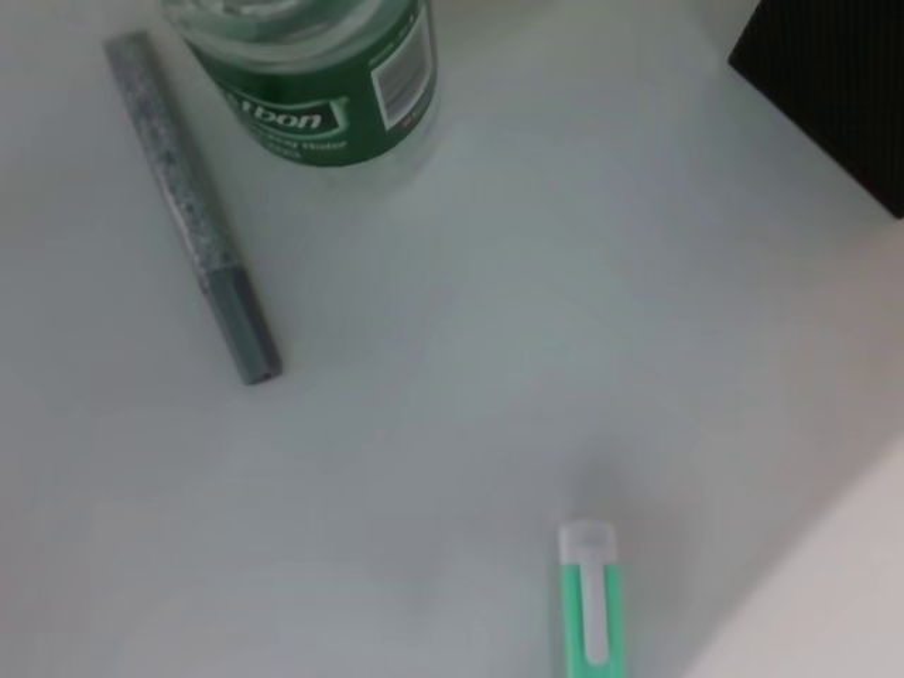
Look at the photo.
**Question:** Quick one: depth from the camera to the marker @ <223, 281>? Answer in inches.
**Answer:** The camera is 9in from the marker @ <223, 281>.

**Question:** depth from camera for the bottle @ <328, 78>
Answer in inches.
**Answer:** 7in or so.

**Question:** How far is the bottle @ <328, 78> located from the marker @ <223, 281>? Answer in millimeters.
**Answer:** 80mm

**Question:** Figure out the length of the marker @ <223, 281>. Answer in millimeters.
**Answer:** It's about 111mm long.

